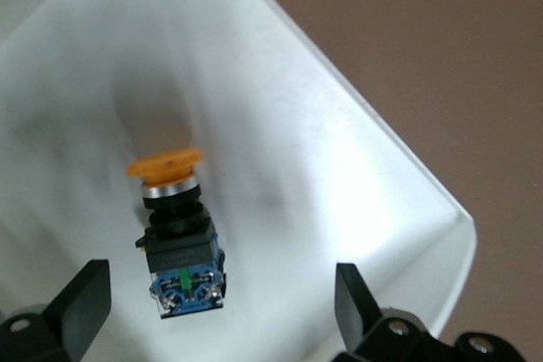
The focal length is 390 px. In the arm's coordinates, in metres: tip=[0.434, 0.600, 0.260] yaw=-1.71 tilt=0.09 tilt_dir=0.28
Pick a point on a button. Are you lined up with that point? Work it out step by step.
Button: pixel (175, 231)
Spot straight below the gripper: (234, 239)
Error right in the image ≈ -0.025 m
Error up in the image ≈ 0.013 m
Image right, in the arm's axes = (cos(yaw), sin(yaw)) = (cos(-1.71), sin(-1.71)) = (-0.139, -0.990)
Image up, in the arm's axes = (-sin(yaw), cos(yaw)) = (0.990, -0.139)
Move = error right × image right + error up × image up = -0.025 × (-0.139, -0.990) + 0.013 × (0.990, -0.139) = (0.016, 0.023) m
Target = tip + move = (0.434, 0.600) + (0.016, 0.023) = (0.450, 0.623) m
Length of the move = √(0.016² + 0.023²) = 0.028 m
Lined up (within 0.02 m)? 0.028 ≥ 0.02, so no
